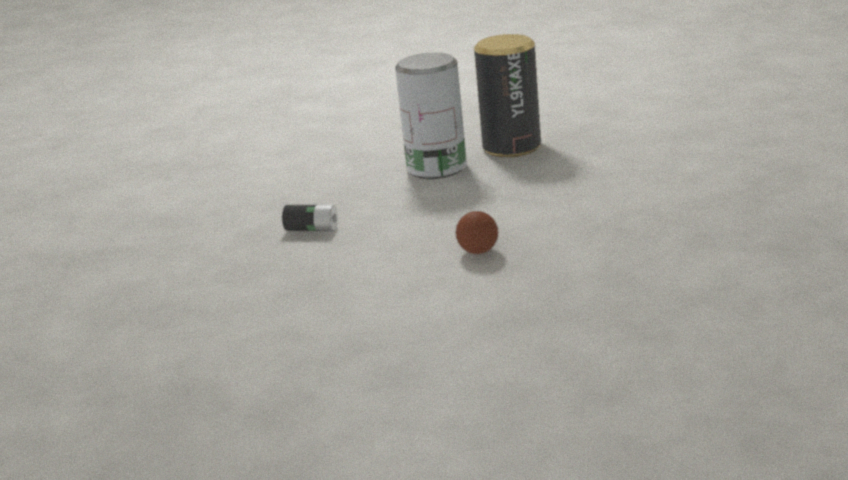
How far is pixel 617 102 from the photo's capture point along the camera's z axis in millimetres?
1466

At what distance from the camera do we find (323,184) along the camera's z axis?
132.2 centimetres

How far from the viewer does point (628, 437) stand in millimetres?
841

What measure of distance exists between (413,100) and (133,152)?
0.402 m

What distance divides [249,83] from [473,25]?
14.46 inches

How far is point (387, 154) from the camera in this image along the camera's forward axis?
138.5 cm

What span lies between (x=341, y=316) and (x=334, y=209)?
7.42 inches

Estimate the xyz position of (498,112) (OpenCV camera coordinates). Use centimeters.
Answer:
(8.0, -13.7, 131.4)

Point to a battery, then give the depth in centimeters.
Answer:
(309, 217), 119.6 centimeters

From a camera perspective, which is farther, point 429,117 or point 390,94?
point 390,94

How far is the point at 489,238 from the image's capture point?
110.6 cm

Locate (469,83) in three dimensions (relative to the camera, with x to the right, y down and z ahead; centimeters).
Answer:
(5.9, -20.3, 159.1)

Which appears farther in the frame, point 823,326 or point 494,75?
point 494,75

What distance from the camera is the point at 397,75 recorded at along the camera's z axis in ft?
4.172

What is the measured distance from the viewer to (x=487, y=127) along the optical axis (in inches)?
52.43

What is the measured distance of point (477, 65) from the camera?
4.301ft

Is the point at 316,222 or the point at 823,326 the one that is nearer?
the point at 823,326

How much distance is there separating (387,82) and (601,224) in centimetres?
55.5
